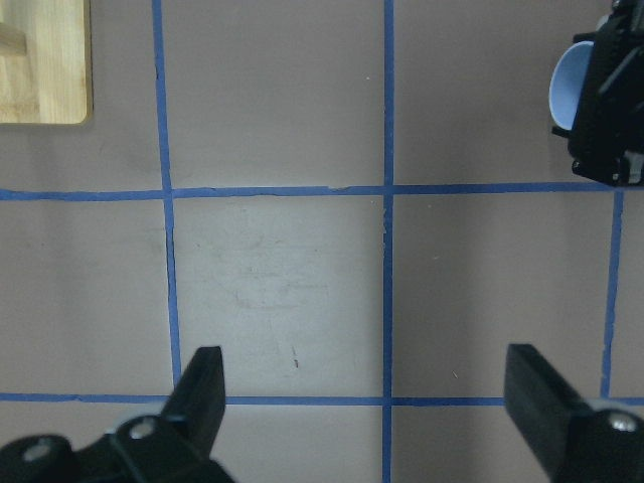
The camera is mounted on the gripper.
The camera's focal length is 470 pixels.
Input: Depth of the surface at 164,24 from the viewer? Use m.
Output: ~0.487 meters.
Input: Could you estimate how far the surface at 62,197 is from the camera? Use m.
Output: ~0.515 meters.
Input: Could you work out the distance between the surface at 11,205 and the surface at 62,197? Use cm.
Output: ~6.0 centimeters.
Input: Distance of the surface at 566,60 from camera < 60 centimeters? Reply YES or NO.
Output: YES.
